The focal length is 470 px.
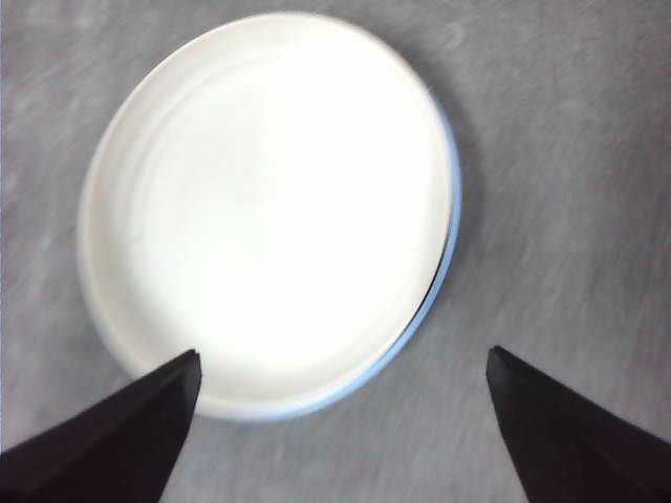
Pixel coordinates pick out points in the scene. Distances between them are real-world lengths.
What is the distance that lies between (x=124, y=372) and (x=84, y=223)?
0.094 m

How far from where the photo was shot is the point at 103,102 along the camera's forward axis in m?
0.345

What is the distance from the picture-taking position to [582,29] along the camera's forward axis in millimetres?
239

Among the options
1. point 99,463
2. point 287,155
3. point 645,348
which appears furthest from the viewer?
point 287,155

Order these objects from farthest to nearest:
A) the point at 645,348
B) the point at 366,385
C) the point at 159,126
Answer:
the point at 159,126 → the point at 366,385 → the point at 645,348

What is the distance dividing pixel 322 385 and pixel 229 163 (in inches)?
5.64

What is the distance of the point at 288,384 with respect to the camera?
0.785 ft

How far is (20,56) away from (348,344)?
37.4 cm

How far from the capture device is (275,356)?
251 millimetres

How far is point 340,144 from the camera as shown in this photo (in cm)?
26.5

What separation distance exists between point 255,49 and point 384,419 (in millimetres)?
218

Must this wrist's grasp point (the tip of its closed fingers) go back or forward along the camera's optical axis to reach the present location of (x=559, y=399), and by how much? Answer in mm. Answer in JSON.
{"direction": "back", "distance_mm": 31}

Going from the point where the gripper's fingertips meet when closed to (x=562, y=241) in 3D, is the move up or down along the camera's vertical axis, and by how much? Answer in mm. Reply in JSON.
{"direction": "up", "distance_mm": 34}

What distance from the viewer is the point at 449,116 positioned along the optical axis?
25.4cm

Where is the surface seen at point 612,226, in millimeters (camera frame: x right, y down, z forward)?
(122, -11, 216)

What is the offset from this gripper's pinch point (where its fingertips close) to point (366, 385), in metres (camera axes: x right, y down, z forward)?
(0.010, 0.039, 0.115)

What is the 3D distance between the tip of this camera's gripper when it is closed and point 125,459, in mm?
55

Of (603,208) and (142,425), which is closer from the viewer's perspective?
(142,425)

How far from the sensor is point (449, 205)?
22.3cm

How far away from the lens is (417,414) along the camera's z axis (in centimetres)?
22.7

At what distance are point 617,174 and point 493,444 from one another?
13.6 cm

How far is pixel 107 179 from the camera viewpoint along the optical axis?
0.303 metres

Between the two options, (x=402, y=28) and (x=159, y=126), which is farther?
(x=159, y=126)

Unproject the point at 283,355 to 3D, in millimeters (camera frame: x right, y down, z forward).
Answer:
(-32, 56, 250)

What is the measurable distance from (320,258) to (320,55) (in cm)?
11.5

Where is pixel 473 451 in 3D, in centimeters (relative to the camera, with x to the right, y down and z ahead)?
(5.9, 9.1, 21.6)

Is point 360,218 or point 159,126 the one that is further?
point 159,126
